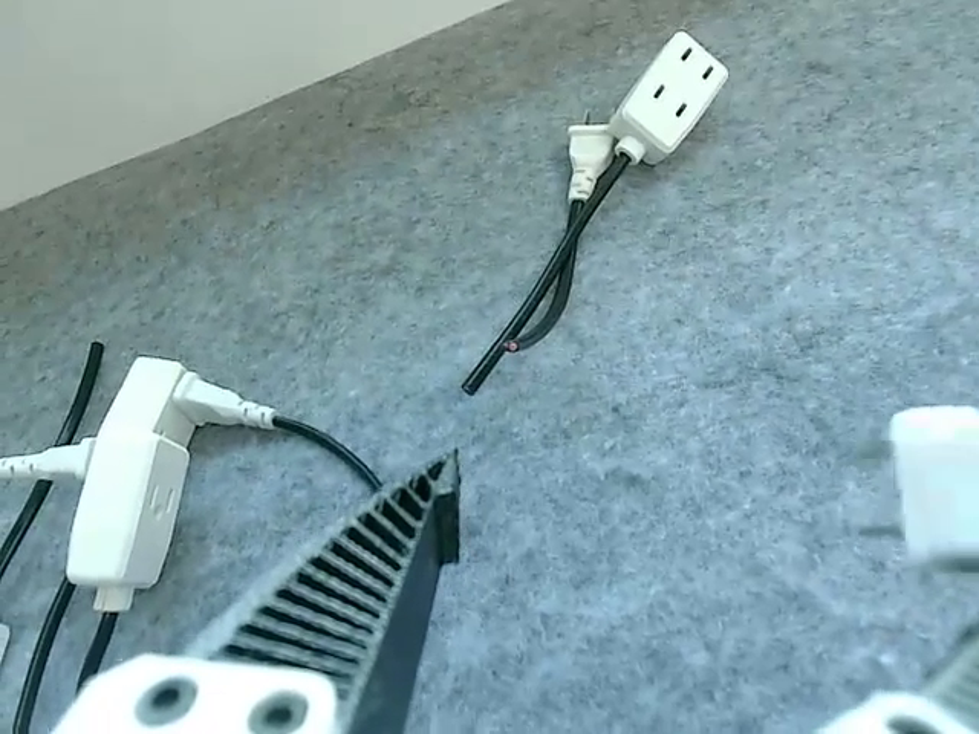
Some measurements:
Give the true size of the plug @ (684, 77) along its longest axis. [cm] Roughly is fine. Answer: It measures roughly 5cm.
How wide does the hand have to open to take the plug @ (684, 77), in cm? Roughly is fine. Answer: Probably around 3cm.
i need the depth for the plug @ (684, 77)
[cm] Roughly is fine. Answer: Close to 28cm.
